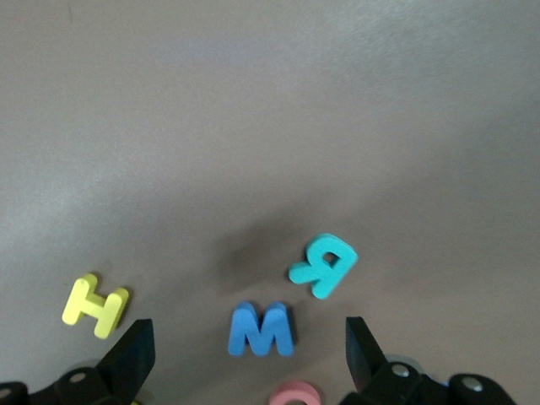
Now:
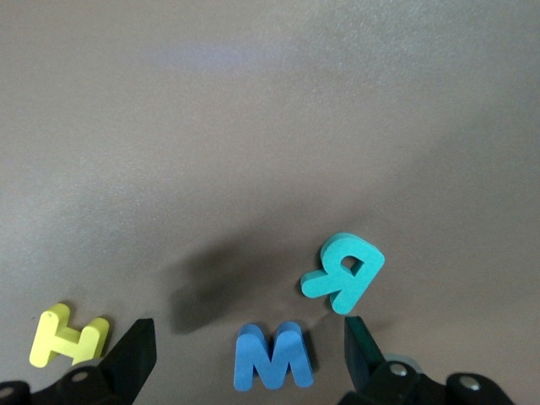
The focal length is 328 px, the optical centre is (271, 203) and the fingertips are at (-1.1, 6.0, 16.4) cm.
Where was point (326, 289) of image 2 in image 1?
[309, 278]
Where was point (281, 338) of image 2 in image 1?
[269, 315]
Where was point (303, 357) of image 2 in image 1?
[286, 331]
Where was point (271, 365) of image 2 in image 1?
[259, 336]
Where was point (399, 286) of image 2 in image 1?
[367, 279]
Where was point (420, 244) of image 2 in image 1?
[387, 247]
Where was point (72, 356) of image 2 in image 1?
[97, 317]
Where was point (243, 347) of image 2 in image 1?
[237, 320]
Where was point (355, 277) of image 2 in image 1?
[333, 269]
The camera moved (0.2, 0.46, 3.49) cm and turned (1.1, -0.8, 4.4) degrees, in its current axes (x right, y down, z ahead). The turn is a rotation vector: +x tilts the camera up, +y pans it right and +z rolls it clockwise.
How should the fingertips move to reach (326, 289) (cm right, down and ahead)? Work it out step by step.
Match in image 1: (309, 278)
Lens distortion: small
With the camera's turn undone = (309, 278) rotated by (-1.1, 0.8, -4.4) degrees = (320, 281)
Disparity in y = 281 - 289 = -8 px, too small to triangulate
Estimated depth: about 14.6 cm
Right of the camera = (x - centre x) * depth / focal length = (326 - 271) * 14.6 / 328 = 2.4 cm
Down from the camera = (y - centre y) * depth / focal length = (289 - 203) * 14.6 / 328 = 3.8 cm
From the fingertips = (right, down, depth) - fingertips = (2.4, 3.8, 14.6) - (-1.1, 6.0, 16.4) = (3.5, -2.2, -1.8) cm
Would the fingertips close on that exact spot? no
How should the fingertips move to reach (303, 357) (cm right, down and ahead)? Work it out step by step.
Match in image 1: (286, 331)
Lens distortion: small
With the camera's turn undone = (286, 331) rotated by (-1.1, 0.8, -4.4) degrees = (301, 337)
Disparity in y = 337 - 357 = -20 px
Pixels from centre = 337 - 203 = 134 px
Depth = (focal length * move down - pixels from centre * move ahead) / disparity = (328 * 0.46 - 134 * 3.49) / (-20) = (150.88 - 467.66) / (-20) = -316.78 / (-20) = 15.8 cm
Right of the camera = (x - centre x) * depth / focal length = (303 - 271) * 15.8 / 328 = 1.5 cm
Down from the camera = (y - centre y) * depth / focal length = (357 - 203) * 15.8 / 328 = 7.4 cm
From the fingertips = (right, down, depth) - fingertips = (1.5, 7.4, 15.8) - (-1.1, 6.0, 16.4) = (2.6, 1.4, -0.6) cm
Would the fingertips close on that exact spot? maybe
